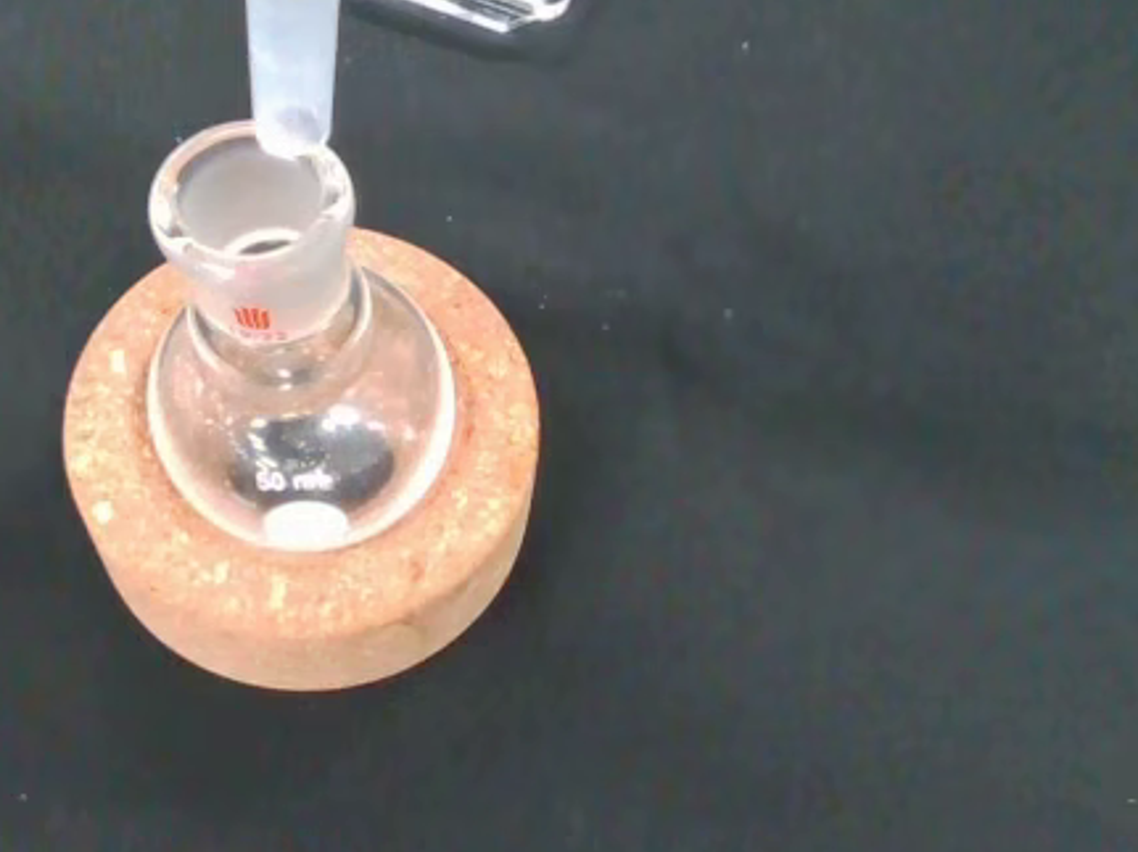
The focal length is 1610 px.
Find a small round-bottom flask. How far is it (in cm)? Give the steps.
Pixel: (297, 378)
Edge pixels: (168, 334), (440, 338)
Size in pixels = √((440 - 168)² + (338 - 334)²) = 272 px
True size ≈ 4.3 cm
Distance from the camera = focal length · true size / size in pixels = 1610 · 4.3 / 272 = 25.5 cm
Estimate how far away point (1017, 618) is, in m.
0.303
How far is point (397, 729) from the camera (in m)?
0.280
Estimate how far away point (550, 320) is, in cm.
32.1
